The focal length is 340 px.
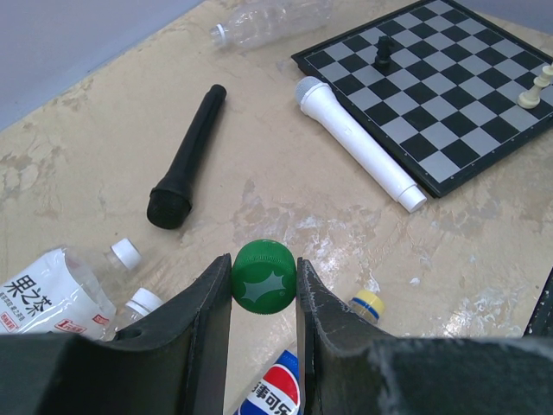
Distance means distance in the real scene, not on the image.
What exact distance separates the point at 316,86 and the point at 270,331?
311 millimetres

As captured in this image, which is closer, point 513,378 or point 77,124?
point 513,378

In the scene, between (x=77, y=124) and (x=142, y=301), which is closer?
(x=142, y=301)

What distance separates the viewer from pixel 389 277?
0.36m

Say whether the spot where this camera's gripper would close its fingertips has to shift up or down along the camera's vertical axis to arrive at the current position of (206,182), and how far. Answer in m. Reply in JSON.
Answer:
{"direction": "up", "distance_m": 0.060}

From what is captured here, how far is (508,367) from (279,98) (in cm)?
50.9

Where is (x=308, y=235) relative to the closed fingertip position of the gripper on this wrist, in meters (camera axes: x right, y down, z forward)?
(0.038, 0.005, 0.241)

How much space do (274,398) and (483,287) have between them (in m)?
0.24

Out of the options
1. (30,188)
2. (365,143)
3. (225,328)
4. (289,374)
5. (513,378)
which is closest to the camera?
(513,378)

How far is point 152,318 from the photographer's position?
0.08 m

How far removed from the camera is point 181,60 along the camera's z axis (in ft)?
1.86

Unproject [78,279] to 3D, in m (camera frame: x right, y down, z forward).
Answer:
(-0.183, 0.062, 0.299)

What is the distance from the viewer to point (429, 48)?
1.705ft

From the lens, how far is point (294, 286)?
136 millimetres

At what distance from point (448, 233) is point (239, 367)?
10.61 inches

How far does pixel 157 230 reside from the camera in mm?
402

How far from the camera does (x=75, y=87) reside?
0.55m

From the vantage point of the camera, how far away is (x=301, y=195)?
0.42 meters

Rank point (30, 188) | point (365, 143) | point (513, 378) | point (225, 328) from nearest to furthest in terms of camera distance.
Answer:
point (513, 378) → point (225, 328) → point (365, 143) → point (30, 188)

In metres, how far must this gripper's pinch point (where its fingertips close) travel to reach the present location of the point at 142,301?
0.23

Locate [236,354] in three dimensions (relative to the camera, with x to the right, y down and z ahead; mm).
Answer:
(-45, 140, 328)

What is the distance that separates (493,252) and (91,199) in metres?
0.49

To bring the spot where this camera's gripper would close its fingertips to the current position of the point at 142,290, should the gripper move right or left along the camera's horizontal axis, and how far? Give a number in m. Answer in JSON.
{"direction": "left", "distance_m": 0.130}

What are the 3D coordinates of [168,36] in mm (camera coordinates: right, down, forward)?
(-205, -314, 605)

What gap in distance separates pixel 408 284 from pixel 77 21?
0.63m

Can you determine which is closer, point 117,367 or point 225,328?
point 117,367

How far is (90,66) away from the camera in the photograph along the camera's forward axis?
0.58 m
